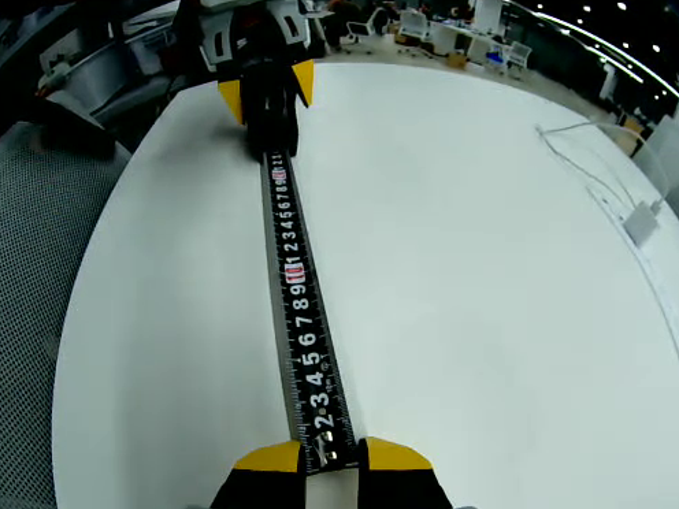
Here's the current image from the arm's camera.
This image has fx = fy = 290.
The tape measure at <319, 418> is roughly 2.4 cm across.
